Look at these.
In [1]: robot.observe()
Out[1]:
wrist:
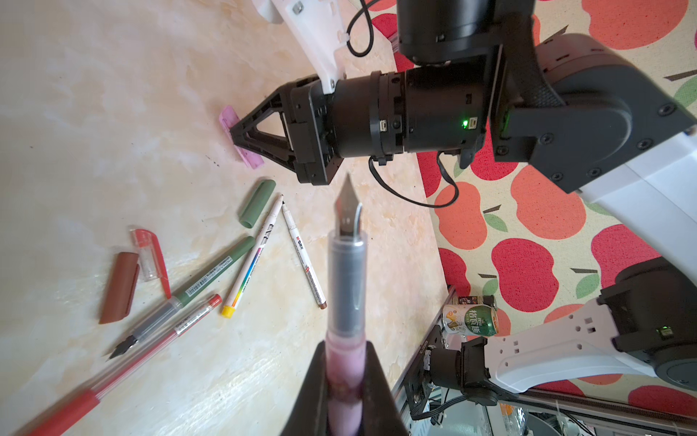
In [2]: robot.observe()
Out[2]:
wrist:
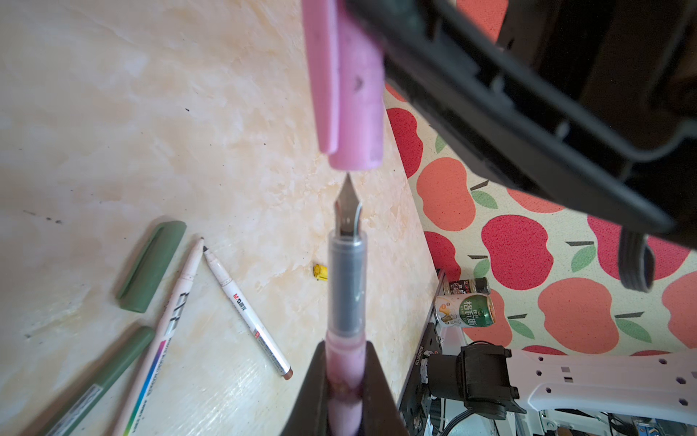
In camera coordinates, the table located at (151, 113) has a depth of 7.2 inches.
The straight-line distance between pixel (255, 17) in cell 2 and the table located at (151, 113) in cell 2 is 7.7 inches.
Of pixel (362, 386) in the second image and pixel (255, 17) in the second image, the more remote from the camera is pixel (255, 17) in the second image.
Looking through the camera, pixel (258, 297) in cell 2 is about 8.7 inches away.
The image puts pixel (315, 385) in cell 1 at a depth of 2.8 inches.
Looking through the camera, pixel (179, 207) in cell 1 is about 8.0 inches away.
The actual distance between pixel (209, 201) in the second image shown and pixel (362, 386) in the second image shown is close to 7.3 inches.
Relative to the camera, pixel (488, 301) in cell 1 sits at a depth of 25.7 inches.
